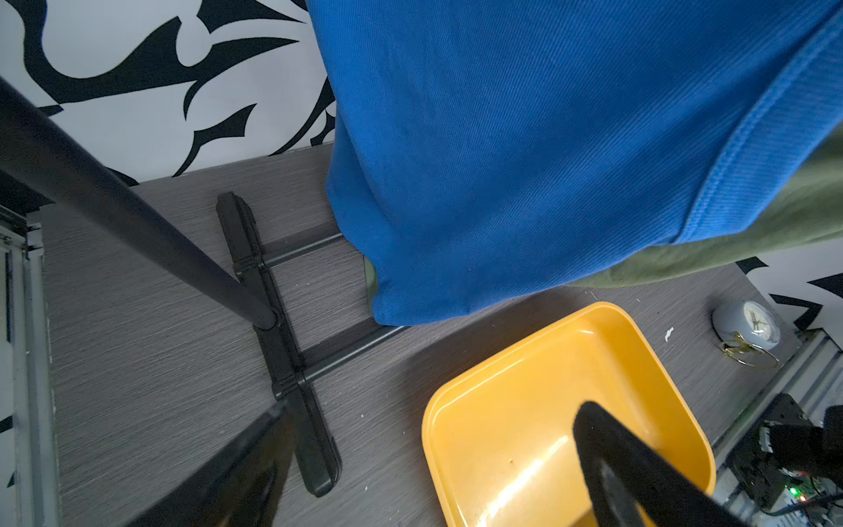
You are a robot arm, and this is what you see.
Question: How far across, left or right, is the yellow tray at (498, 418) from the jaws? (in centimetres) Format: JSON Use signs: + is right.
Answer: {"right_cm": 9.5}

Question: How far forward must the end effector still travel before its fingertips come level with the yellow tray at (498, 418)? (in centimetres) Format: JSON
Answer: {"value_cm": 20.4}

